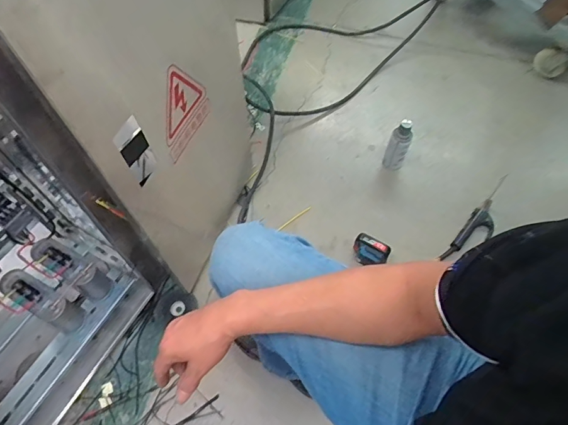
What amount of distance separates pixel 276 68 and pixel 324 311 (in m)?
1.16

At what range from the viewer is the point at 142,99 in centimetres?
101.1

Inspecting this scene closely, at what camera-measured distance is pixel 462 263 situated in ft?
1.33

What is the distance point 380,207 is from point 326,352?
0.78 metres

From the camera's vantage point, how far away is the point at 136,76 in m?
1.00

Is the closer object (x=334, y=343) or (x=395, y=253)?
(x=334, y=343)

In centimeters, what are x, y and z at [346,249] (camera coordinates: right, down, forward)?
(18.2, 11.0, 124.4)

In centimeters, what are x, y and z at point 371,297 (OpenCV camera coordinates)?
(10.1, 9.9, 49.0)

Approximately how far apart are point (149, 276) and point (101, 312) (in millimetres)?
131

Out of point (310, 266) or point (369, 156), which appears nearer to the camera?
point (310, 266)

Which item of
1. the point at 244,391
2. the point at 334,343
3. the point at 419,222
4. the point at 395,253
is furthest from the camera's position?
the point at 419,222

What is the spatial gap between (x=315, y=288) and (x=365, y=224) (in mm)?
746

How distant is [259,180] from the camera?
1256 mm

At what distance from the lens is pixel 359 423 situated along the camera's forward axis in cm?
55.3

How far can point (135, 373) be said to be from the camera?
3.239 ft

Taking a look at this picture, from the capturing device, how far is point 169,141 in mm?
783

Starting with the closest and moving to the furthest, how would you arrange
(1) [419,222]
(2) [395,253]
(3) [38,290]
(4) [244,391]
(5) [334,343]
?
1. (5) [334,343]
2. (3) [38,290]
3. (4) [244,391]
4. (2) [395,253]
5. (1) [419,222]

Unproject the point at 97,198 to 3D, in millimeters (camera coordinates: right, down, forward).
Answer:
(-322, -23, 735)

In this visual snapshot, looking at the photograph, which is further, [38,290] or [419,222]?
[419,222]

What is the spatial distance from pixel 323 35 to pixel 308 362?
1390 millimetres

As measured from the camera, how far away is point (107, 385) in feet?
3.21

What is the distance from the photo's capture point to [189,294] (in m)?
1.07

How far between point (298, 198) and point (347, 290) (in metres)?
0.80
